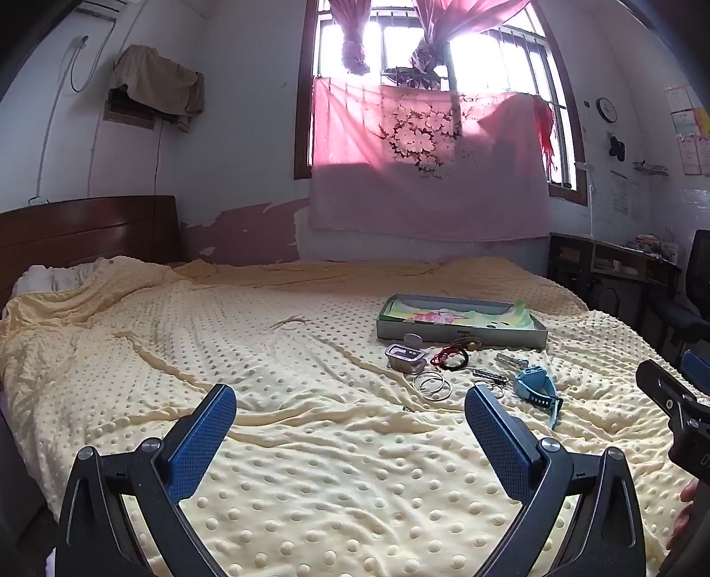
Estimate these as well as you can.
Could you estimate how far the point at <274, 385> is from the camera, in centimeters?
32.7
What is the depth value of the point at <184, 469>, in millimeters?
62
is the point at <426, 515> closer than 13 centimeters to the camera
no
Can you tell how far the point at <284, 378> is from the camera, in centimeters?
33.9
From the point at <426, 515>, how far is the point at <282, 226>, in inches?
60.1
